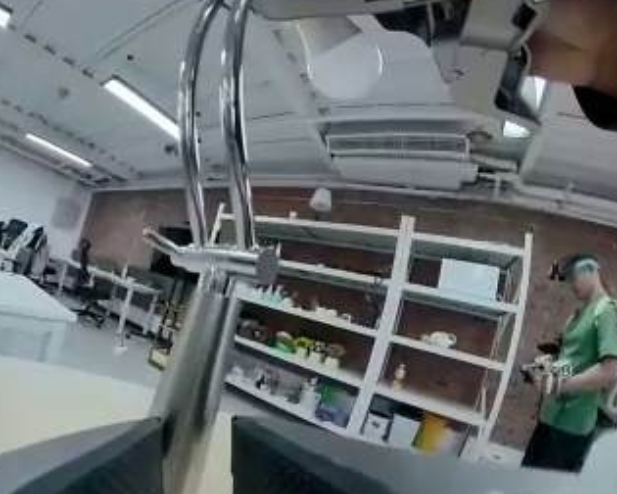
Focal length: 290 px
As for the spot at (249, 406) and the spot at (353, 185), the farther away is the spot at (353, 185).
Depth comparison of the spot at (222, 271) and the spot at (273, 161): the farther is the spot at (273, 161).
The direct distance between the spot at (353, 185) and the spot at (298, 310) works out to 1.66m.
